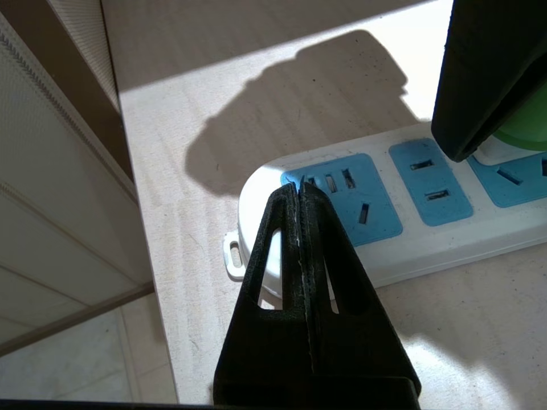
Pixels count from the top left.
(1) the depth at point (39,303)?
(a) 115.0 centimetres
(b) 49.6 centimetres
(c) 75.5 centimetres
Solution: c
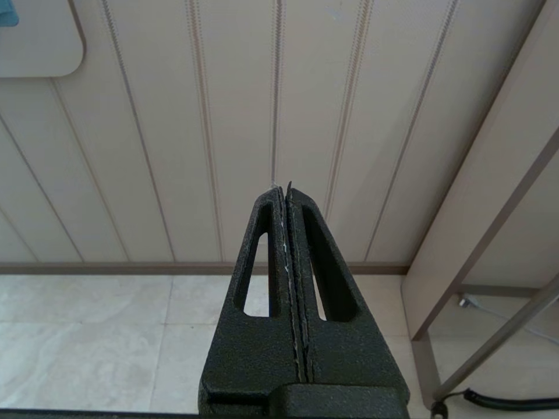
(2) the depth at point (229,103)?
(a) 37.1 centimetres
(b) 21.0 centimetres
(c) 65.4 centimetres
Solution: c
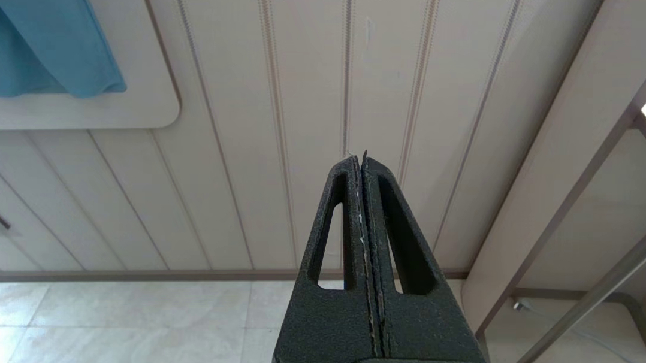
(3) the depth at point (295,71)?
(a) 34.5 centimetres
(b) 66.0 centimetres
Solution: b
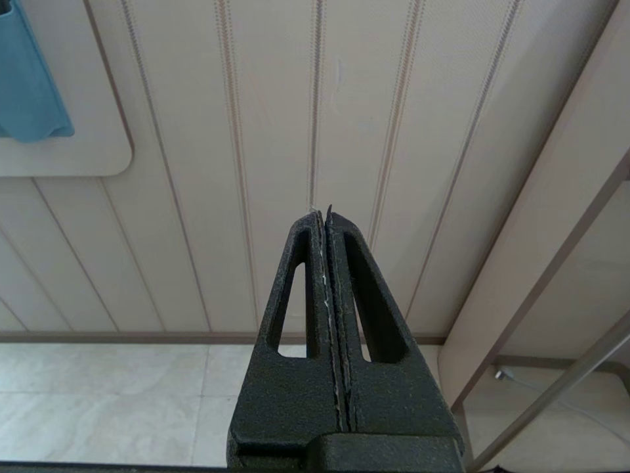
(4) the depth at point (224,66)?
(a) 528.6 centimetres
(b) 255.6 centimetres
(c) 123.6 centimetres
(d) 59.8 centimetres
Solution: d
